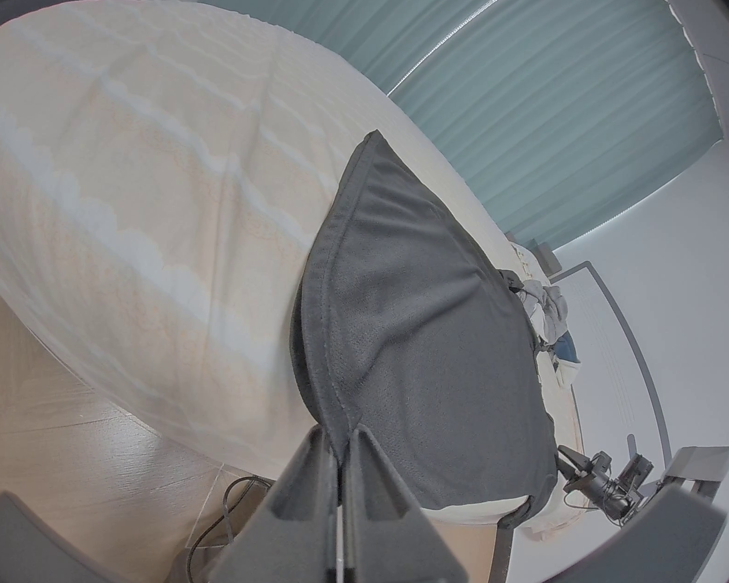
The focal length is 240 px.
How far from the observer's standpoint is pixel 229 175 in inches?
4.73

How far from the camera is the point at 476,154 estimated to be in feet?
4.75

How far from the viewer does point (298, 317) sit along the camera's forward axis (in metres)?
0.12

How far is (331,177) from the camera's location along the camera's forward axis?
20.3 centimetres

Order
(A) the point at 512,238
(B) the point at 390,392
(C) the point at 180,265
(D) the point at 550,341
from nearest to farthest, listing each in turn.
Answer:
(C) the point at 180,265
(B) the point at 390,392
(D) the point at 550,341
(A) the point at 512,238

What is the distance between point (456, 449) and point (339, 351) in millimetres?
129

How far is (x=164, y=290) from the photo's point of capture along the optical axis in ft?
0.26

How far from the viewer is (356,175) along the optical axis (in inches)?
8.96

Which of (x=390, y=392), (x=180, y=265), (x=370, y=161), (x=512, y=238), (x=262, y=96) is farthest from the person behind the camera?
(x=512, y=238)

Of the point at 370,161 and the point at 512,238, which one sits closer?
the point at 370,161

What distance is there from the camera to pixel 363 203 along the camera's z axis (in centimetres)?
21.3

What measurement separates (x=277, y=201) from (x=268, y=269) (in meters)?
0.05

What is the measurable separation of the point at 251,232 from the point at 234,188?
31 millimetres

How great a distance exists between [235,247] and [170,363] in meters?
0.06

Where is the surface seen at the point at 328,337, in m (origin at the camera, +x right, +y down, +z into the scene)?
(-0.017, 0.022, 0.113)

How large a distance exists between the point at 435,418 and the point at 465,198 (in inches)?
33.21

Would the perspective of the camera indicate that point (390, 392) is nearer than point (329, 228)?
Yes

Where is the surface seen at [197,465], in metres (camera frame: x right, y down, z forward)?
(-0.298, 0.317, 0.309)

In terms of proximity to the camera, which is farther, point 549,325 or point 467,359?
point 549,325

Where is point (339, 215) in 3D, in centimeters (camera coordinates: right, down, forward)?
(-1.8, -5.6, 17.3)

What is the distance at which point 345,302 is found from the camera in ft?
0.44

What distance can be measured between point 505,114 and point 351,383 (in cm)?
186.3

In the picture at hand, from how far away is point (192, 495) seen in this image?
27.1cm
